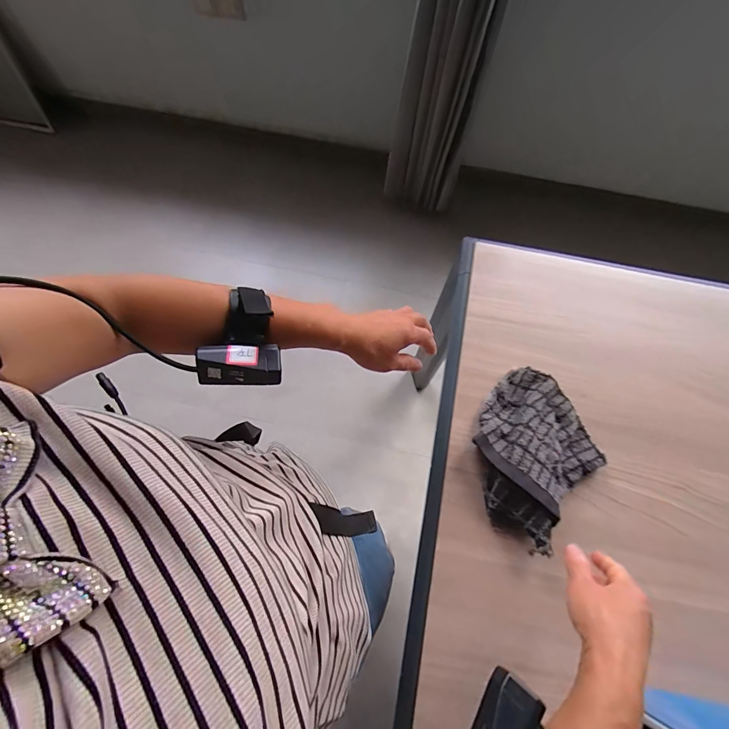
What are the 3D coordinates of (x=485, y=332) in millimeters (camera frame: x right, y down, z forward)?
(185, -50, 561)

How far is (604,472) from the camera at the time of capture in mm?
483

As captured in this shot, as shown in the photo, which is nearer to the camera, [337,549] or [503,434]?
[337,549]

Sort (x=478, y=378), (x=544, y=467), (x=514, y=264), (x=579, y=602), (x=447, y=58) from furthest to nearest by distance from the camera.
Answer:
(x=447, y=58), (x=514, y=264), (x=478, y=378), (x=544, y=467), (x=579, y=602)

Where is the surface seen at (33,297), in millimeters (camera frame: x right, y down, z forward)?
(-216, -44, 238)

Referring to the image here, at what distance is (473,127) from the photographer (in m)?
1.150

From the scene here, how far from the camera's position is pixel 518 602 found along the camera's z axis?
1.433ft

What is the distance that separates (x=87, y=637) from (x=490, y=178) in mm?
1572

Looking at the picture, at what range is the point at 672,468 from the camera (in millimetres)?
486

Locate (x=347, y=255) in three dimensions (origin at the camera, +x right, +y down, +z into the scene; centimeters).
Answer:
(-9.2, -58.2, 194.3)

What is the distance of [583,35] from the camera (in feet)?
3.279

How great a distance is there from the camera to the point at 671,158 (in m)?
1.329

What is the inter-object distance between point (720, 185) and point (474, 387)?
1587 mm

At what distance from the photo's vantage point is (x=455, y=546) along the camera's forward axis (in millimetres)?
458

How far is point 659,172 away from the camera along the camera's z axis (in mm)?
1366

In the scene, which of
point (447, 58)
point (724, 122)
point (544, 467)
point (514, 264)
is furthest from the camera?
point (724, 122)

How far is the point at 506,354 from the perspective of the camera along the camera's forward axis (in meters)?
0.550

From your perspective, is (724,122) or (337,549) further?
(724,122)

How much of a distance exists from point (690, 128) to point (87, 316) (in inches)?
71.45

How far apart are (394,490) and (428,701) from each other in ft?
2.232

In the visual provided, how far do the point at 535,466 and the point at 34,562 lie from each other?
1.486 feet

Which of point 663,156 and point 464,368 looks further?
point 663,156

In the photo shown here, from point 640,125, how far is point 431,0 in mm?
869
